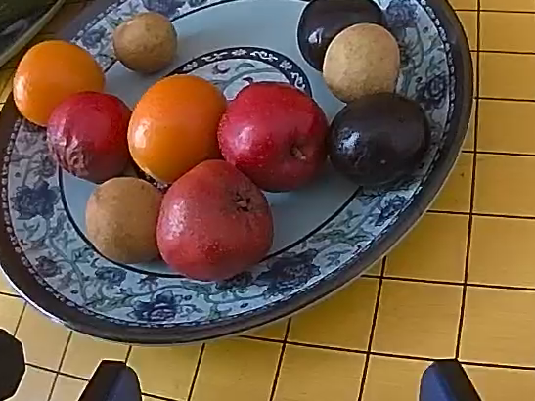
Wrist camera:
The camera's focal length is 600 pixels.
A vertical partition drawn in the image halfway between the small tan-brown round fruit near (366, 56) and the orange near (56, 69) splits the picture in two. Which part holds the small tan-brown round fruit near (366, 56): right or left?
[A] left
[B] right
B
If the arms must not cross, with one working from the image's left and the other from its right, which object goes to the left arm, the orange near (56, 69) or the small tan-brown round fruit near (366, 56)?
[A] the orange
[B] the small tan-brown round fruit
A
